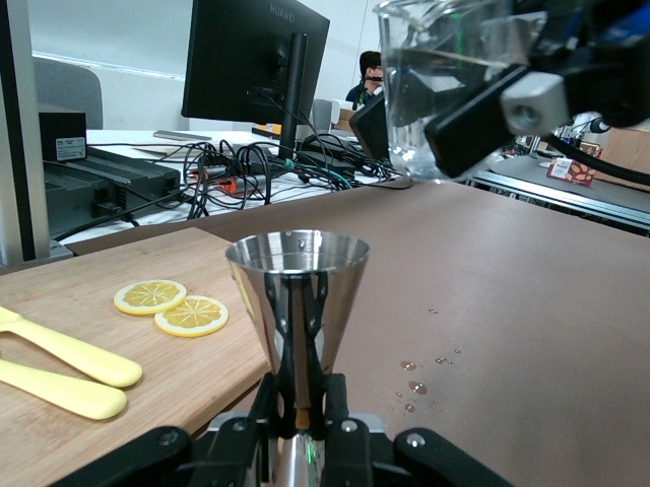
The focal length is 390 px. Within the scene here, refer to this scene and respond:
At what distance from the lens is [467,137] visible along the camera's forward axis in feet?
0.53

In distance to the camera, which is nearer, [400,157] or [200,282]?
[400,157]

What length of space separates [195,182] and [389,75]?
605mm

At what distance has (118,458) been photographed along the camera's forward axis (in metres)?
0.10

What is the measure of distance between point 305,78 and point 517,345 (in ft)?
3.19

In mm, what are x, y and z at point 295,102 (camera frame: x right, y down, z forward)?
(-88, -383, 1039)

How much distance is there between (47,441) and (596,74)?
0.31 meters

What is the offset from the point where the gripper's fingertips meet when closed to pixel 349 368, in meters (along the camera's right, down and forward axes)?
(0.029, 0.043, 0.178)

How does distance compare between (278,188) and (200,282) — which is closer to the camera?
(200,282)

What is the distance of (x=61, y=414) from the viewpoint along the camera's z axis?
0.741ft

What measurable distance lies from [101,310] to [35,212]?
0.14m

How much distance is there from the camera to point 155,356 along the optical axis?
11.12 inches

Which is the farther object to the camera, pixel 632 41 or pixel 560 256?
pixel 560 256

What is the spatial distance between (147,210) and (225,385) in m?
0.39

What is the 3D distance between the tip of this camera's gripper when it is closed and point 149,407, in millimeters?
132

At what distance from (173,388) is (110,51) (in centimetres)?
225.9

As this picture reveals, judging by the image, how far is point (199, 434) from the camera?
25.0cm

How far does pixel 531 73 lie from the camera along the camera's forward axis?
0.15 metres

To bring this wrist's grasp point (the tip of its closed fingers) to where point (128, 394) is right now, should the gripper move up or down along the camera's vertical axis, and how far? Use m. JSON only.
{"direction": "down", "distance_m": 0.031}

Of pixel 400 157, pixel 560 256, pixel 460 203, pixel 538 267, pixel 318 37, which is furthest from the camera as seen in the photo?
pixel 318 37

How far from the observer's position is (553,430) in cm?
31.6

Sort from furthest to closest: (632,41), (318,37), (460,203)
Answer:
(318,37) > (460,203) > (632,41)

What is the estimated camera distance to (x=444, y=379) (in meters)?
0.35

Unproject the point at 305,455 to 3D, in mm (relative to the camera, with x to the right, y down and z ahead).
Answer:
(-8, 72, 135)

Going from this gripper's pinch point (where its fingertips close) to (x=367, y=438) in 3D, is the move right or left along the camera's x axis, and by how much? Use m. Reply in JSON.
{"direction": "right", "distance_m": 0.021}

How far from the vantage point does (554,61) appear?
0.15m

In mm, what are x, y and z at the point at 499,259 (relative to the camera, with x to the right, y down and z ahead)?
(302, 21, 694)
